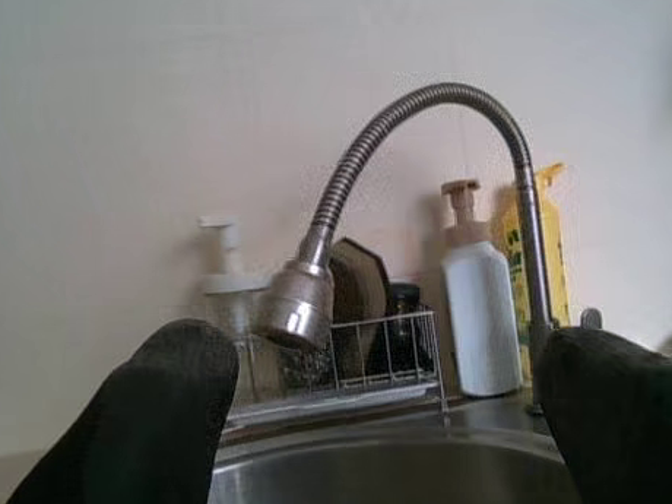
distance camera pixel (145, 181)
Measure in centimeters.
55.1 cm.

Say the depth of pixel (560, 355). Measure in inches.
3.7 in.

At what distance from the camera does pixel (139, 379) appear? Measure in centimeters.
7.7 cm.

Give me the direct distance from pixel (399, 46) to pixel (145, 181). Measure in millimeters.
273 mm.

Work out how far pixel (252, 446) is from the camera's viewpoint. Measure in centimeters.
46.6 cm.

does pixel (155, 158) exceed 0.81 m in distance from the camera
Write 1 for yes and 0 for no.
0

